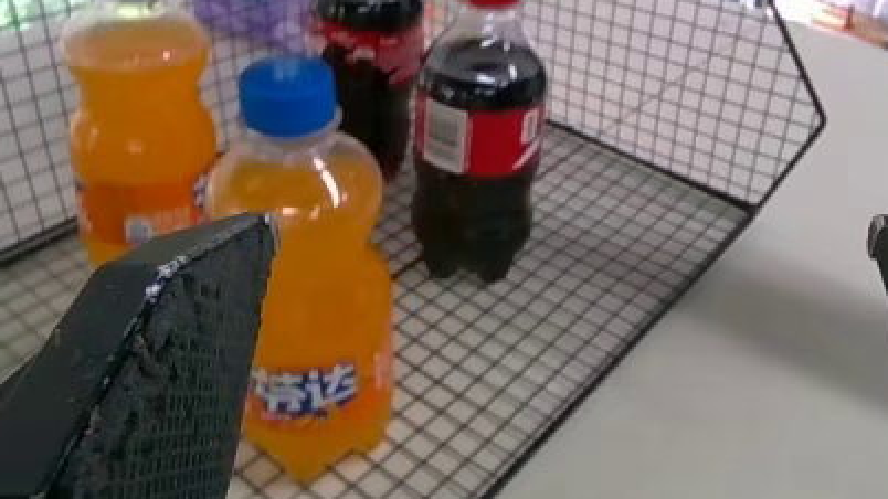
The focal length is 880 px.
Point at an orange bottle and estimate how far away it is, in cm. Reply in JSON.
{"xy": [133, 49], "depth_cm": 32.7}
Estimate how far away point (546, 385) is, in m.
0.37
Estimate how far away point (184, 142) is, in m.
0.35
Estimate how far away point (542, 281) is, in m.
0.42
